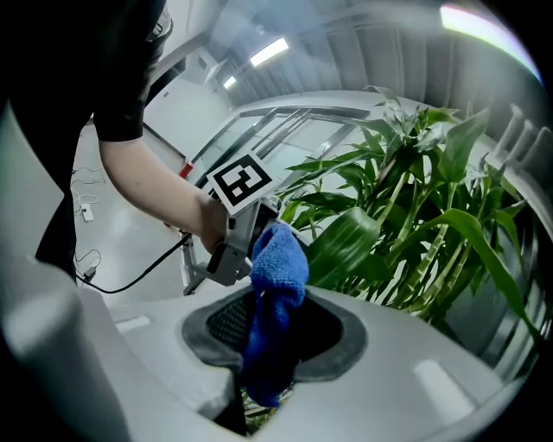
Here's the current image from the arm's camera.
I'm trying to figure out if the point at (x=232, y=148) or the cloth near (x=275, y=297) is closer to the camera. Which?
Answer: cloth near (x=275, y=297)
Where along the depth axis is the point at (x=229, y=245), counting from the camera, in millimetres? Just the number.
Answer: 131
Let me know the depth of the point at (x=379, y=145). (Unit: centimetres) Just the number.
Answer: 27.8
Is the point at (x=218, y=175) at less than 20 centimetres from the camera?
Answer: yes
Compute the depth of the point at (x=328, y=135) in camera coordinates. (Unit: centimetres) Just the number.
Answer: 116.0
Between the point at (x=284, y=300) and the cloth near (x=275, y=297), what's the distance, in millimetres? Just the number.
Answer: 7
